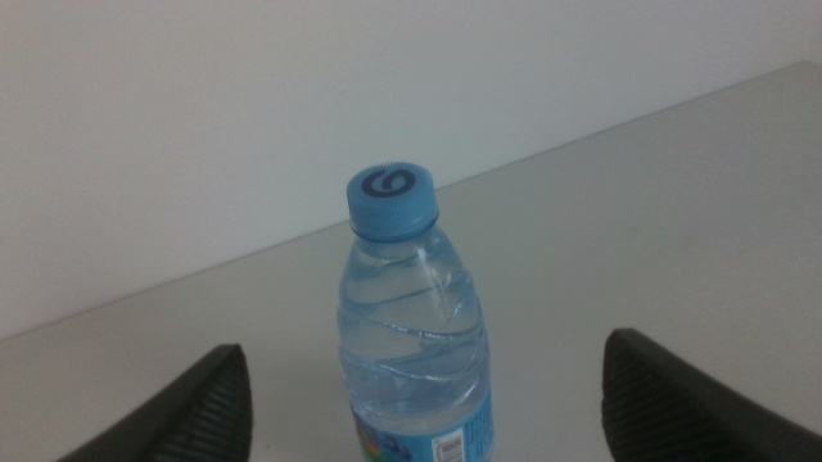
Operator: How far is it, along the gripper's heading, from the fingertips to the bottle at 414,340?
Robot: Something like 9 centimeters.
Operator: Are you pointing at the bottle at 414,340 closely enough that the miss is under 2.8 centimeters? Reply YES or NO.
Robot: NO.
